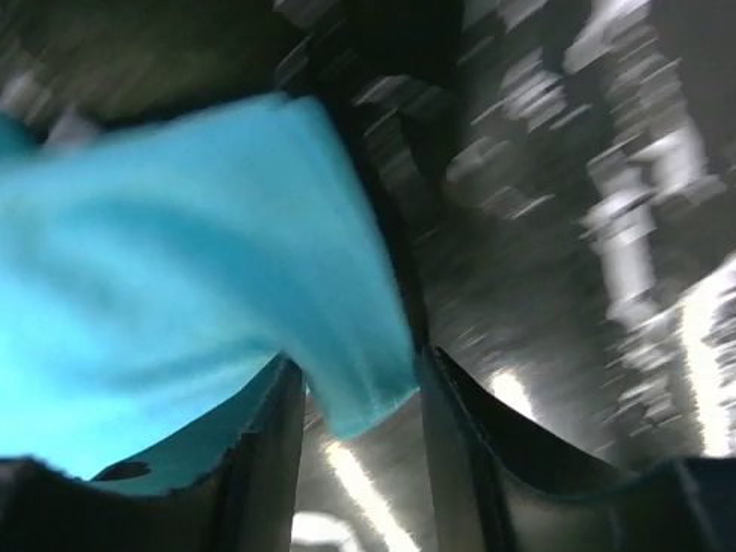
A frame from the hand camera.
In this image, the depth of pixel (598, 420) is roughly 6.7 in.
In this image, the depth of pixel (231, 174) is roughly 4.9 in.
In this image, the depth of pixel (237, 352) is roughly 5.7 in.
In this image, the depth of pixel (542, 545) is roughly 2.0 in.
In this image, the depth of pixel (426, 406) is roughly 5.5 in.
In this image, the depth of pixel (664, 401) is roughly 6.6 in.
